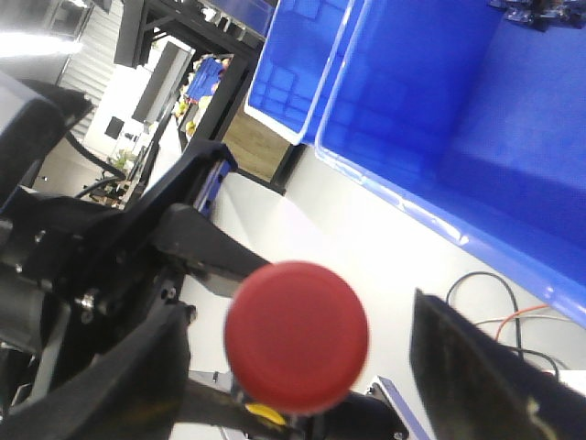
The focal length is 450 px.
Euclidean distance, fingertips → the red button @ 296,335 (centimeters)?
0.3 cm

